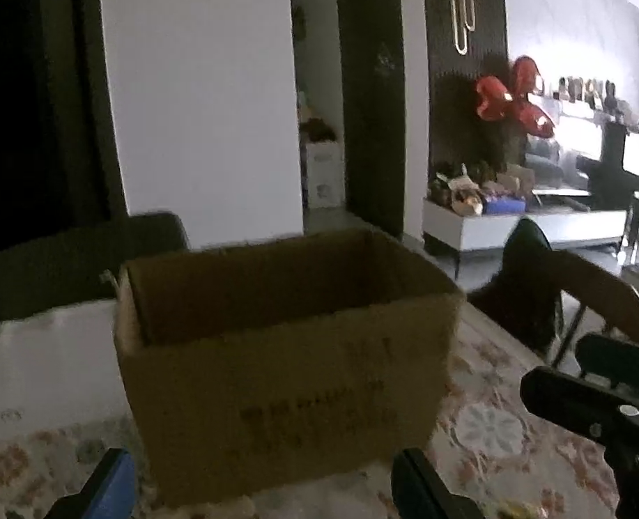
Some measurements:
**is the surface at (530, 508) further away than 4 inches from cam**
Yes.

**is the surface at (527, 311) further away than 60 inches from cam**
No.

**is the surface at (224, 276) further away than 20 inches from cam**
No.

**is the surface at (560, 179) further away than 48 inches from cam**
Yes.

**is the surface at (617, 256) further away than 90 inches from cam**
Yes.

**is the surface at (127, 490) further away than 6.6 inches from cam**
No.

